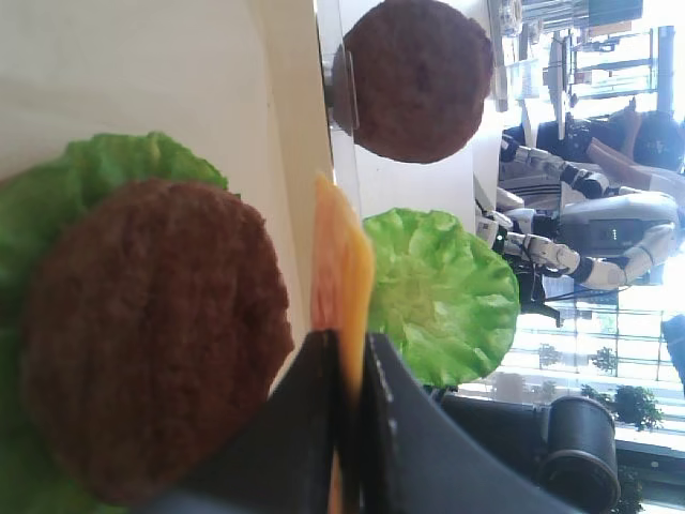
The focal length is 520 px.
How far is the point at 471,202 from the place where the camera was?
65.8cm

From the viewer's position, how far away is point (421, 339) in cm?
32.5

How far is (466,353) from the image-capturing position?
31.6 cm

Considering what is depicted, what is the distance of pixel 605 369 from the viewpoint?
12.858 ft

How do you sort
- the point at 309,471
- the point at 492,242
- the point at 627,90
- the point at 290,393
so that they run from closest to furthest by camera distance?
the point at 309,471 < the point at 290,393 < the point at 492,242 < the point at 627,90

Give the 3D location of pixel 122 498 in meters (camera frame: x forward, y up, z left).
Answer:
(0.132, -0.066, 0.055)

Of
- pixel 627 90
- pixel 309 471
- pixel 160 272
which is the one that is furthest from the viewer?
pixel 627 90

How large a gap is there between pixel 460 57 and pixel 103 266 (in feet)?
0.69

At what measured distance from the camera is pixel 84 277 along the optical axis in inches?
4.61

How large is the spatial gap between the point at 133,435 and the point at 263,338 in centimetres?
5.4

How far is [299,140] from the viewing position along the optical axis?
26.0 centimetres

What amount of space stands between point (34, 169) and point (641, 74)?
3.54 meters

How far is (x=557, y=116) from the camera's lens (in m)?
2.27

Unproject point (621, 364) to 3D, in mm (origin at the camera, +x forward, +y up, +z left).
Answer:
(3874, -957, -2033)

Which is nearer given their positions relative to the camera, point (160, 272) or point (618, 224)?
point (160, 272)

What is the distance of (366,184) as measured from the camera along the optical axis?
36.3 centimetres

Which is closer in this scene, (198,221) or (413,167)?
(198,221)

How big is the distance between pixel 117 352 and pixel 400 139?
205mm

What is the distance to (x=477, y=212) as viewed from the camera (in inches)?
46.39

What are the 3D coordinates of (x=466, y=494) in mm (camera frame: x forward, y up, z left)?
(61, -30, -14)

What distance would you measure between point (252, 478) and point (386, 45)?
10.06 inches

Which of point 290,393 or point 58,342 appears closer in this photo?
point 290,393

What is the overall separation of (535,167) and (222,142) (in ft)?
4.84
